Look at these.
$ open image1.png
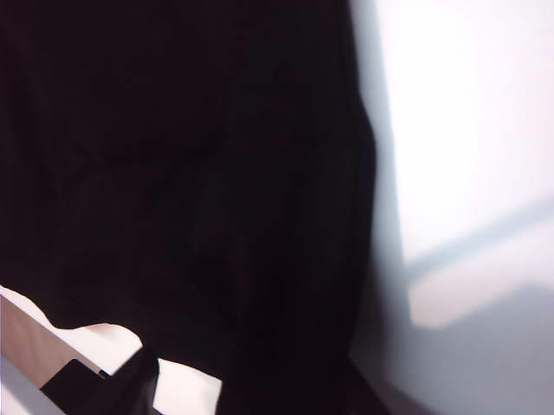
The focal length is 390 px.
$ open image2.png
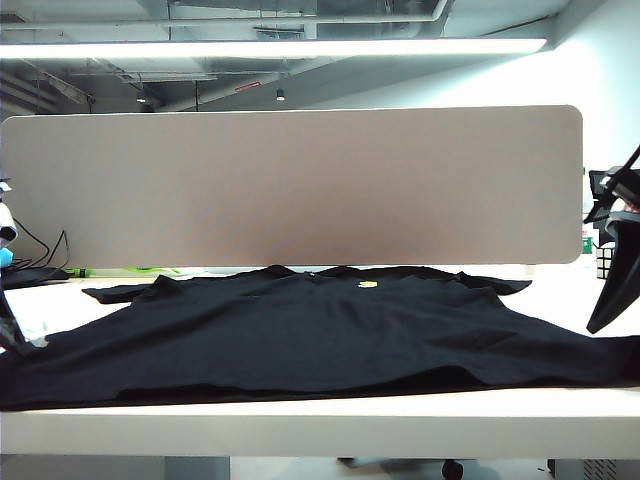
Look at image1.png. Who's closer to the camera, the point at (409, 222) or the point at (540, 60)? The point at (540, 60).
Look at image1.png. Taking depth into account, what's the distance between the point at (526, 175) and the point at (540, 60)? About 0.020 meters.
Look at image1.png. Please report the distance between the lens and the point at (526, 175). About 0.072 meters.
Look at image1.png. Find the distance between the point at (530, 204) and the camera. About 0.073 meters.
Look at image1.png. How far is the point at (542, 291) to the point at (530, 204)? About 0.017 meters.
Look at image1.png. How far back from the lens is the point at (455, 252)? About 0.083 meters.
